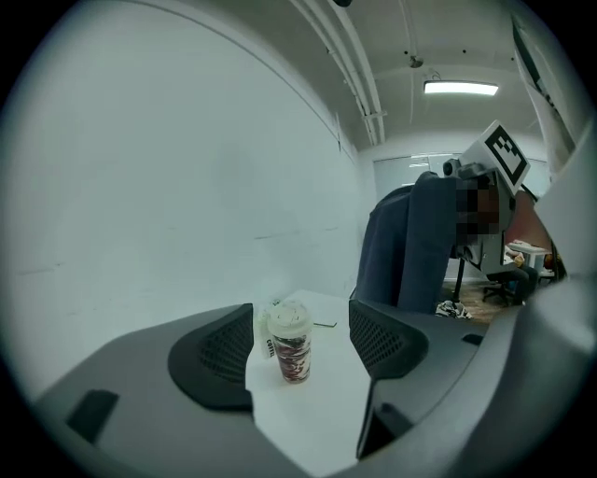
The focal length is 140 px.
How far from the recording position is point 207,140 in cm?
39.6

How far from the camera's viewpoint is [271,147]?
2.174 feet

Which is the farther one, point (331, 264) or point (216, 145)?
point (331, 264)

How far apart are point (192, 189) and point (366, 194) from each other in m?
2.71

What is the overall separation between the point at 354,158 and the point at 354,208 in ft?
3.13

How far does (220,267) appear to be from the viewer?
0.46 m

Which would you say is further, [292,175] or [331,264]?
[331,264]

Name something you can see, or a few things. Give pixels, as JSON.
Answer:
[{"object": "cup", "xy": [289, 341]}]

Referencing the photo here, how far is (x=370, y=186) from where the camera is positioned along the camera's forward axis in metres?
2.41

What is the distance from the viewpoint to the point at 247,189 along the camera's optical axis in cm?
55.7

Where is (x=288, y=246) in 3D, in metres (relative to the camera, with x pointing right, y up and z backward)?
(-0.058, -0.053, -0.772)

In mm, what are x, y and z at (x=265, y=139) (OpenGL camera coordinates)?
(-172, 493, -623)

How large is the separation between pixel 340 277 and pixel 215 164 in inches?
58.37

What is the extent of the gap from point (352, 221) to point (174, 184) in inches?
75.43

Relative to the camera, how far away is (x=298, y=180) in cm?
85.2

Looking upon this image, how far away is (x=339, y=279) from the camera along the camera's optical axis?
4.781 ft

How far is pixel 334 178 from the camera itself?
1.35 m

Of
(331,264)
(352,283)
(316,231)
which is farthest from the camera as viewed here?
(352,283)
